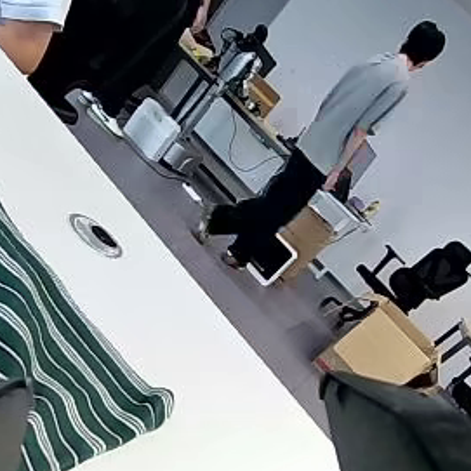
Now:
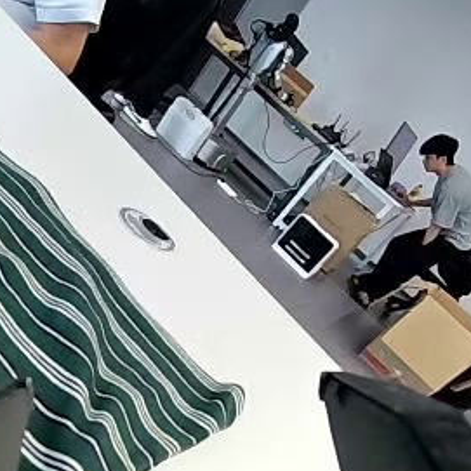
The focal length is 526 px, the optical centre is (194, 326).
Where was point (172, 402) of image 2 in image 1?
[103, 404]
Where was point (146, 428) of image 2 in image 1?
[75, 428]
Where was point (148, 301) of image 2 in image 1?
[89, 306]
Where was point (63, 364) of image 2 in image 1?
out of view
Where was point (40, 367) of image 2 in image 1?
out of view
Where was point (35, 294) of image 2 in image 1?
out of view
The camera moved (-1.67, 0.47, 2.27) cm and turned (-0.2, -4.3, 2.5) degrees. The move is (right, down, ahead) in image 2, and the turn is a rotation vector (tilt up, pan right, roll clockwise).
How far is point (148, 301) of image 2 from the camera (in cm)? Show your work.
Same point in image 1: (89, 306)
Lens distortion: small
Corrected for the turn = (89, 306) rotated by (0.2, 4.3, -2.5) degrees = (129, 308)
Parallax in x = 129 − 148 = -19 px
Pixels from centre = 129 − 194 = -65 px
Depth = (focal length × move right − pixels from centre × move ahead) ÷ parallax = (526 × (-1.67) − (-65) × 2.27) ÷ (-19) = (-878.42 − (-147.55)) ÷ (-19) = -730.87 ÷ (-19) = 38.5 cm
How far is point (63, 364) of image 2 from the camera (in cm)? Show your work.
Same point in image 1: out of view, so can't triangulate
Depth by eye ≈ 25.3 cm
